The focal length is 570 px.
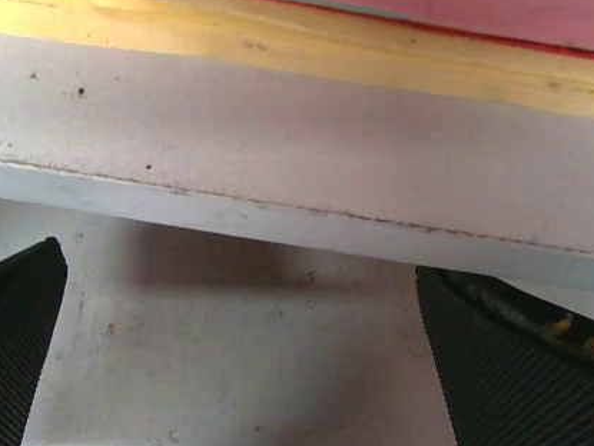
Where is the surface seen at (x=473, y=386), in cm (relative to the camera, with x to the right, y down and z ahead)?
(3.5, 3.3, 12.0)

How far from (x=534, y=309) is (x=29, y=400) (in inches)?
4.21

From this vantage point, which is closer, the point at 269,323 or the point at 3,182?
the point at 3,182

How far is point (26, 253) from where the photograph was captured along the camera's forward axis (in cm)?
12.8

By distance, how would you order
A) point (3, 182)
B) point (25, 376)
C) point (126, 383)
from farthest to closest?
point (126, 383) > point (25, 376) > point (3, 182)

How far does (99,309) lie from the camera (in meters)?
0.17

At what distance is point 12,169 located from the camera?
0.06 meters

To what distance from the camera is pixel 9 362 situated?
11.2 centimetres

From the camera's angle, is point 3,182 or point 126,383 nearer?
point 3,182

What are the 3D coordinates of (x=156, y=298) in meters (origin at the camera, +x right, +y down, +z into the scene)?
(-0.044, 0.024, 0.176)

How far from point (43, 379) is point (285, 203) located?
5.24 inches

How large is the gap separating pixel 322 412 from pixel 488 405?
0.07 metres

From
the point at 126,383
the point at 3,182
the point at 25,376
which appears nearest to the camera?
the point at 3,182

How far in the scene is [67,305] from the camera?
0.565 ft

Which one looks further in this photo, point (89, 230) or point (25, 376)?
point (89, 230)

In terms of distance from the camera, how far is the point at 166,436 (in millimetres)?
162

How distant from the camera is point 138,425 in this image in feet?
0.53

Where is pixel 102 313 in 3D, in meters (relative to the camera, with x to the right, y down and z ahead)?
(-0.060, 0.028, 0.172)

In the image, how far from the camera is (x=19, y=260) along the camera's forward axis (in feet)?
0.40

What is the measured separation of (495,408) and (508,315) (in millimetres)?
19

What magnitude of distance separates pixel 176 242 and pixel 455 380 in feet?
0.31

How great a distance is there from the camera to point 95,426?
16.1 cm

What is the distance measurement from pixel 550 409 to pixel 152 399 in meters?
0.11
